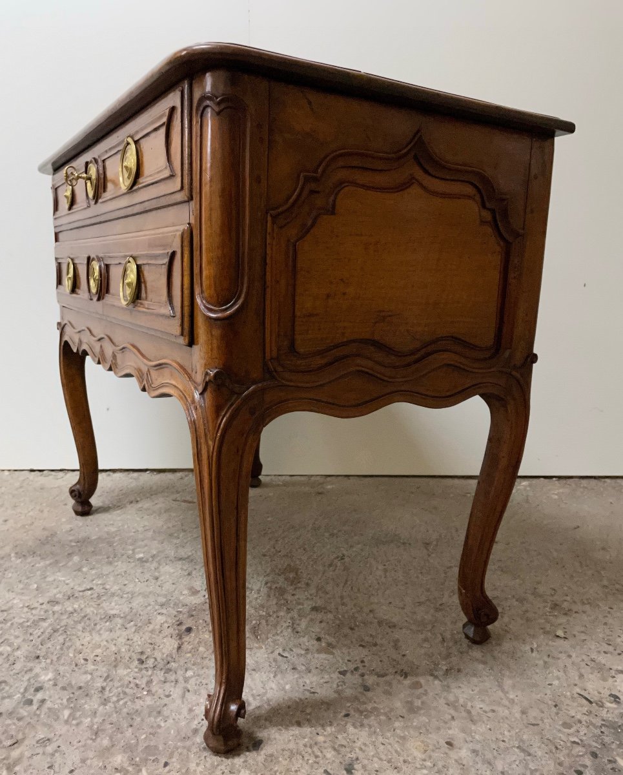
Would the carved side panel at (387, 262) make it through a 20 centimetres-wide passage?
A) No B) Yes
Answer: A) No
